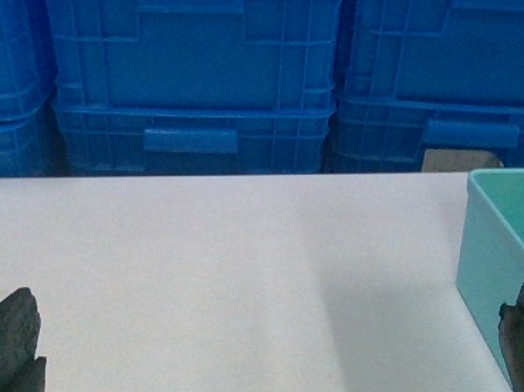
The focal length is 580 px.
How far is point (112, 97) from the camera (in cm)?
62.4
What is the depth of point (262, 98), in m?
0.622
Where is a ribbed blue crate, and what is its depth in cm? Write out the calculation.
Position in the image: (232, 31)
Opposite edges: (48, 10), (338, 10)
Apparent size = 338 - 48 = 290 px
Physical size ~ 28.9 cm
Distance = focal length * physical size / apparent size = 580 * 28.9 / 290 = 57.8 cm
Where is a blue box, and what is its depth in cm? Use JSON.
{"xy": [509, 34], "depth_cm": 61.1}
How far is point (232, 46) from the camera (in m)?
0.588
